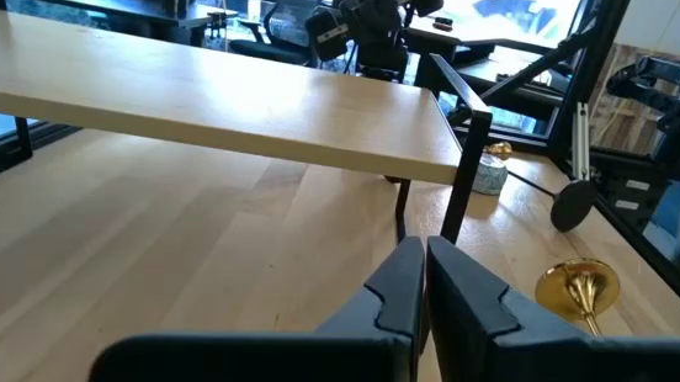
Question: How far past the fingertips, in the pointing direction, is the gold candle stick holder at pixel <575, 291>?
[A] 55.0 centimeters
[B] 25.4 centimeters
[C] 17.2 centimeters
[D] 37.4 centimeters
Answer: [C]

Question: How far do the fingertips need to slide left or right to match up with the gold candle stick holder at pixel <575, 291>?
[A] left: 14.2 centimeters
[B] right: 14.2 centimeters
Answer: [B]

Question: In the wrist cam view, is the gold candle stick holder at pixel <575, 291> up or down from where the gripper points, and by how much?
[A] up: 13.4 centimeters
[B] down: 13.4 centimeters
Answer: [B]

